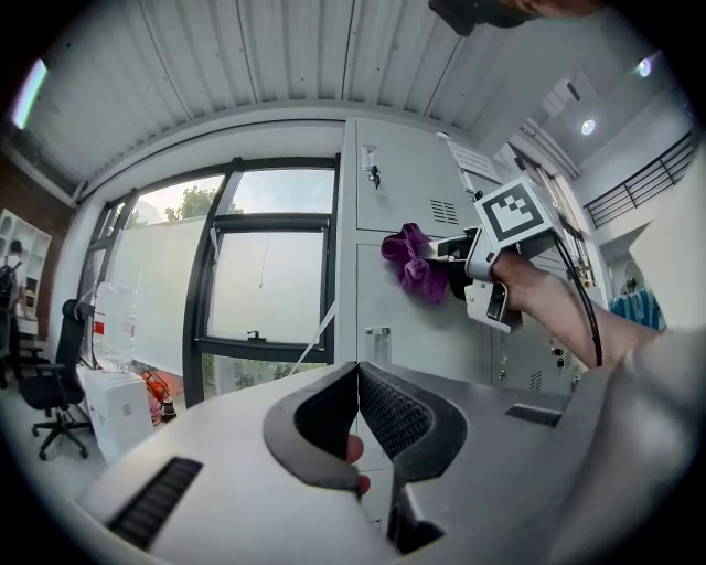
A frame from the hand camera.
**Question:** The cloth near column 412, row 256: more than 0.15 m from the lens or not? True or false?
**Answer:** True.

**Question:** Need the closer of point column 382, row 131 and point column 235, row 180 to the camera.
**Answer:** Point column 382, row 131.

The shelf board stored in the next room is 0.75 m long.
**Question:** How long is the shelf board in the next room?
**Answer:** The shelf board is 0.75 m long.

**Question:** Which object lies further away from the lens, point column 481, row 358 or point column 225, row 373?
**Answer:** Point column 225, row 373.

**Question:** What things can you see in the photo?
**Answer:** Grippers, a purple cloth, lockers, windows, an office chair, a hand and arm

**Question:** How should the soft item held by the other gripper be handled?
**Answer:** Pinch a fold of it firmly and lift it gently so that it doesn't slip or snag.

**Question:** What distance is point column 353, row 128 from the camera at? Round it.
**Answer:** Approximately 0.39 m.

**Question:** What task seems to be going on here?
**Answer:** Handling a purple cloth by the lockers

